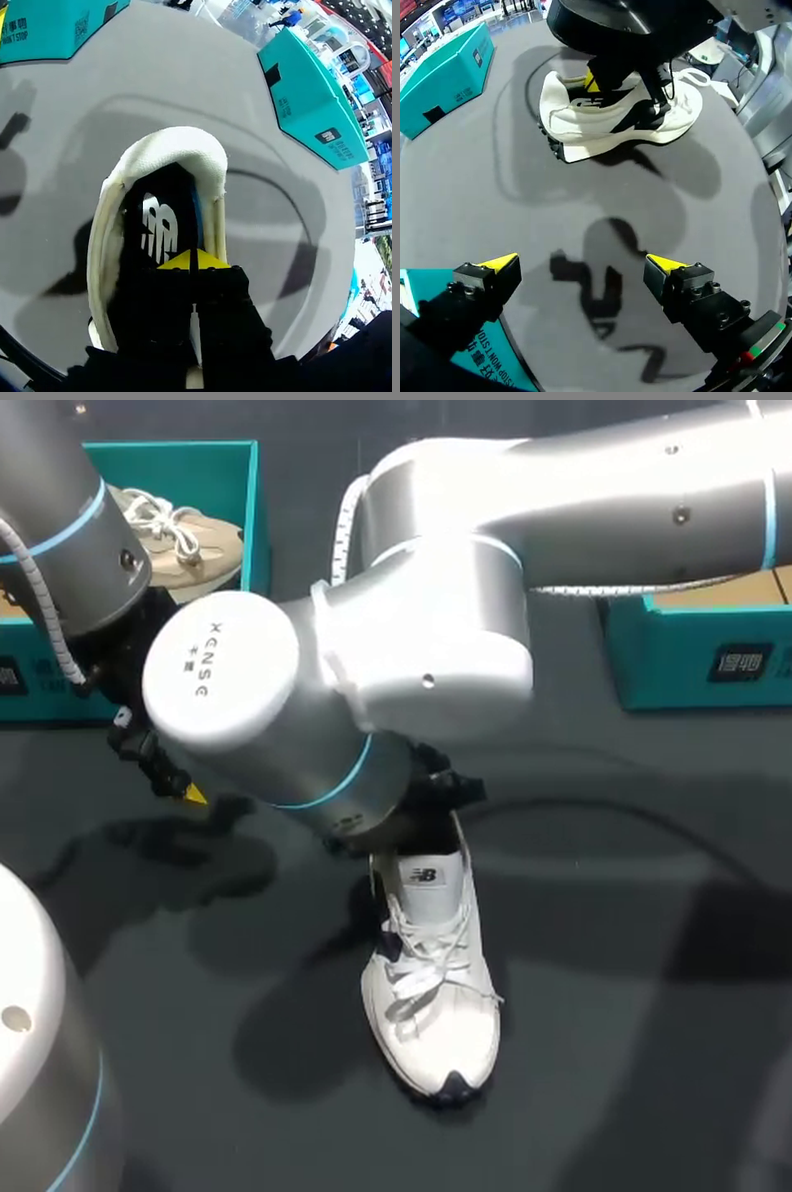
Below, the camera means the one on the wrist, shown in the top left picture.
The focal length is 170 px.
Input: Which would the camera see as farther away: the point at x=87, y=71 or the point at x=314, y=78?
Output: The point at x=314, y=78.
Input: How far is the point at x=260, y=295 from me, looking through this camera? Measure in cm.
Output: 21.7 centimetres.
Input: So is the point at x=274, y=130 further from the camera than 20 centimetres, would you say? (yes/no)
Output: Yes.
